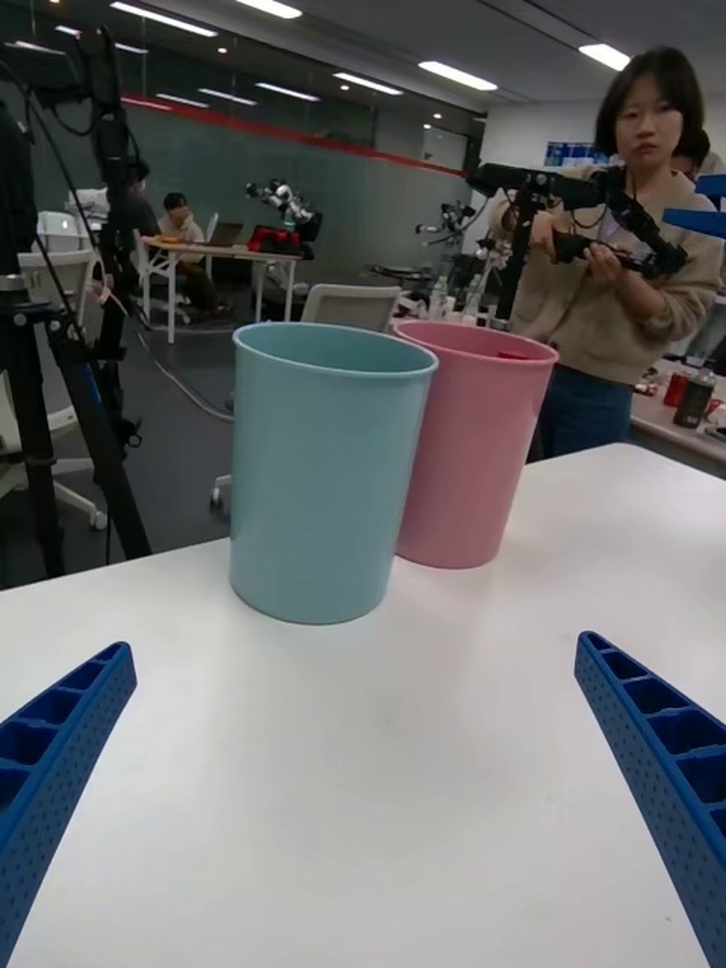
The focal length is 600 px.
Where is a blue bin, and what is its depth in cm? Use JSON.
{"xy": [325, 445], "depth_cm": 39.4}
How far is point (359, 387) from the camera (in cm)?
37.4
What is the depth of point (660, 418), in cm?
161.6
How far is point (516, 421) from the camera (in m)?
0.518
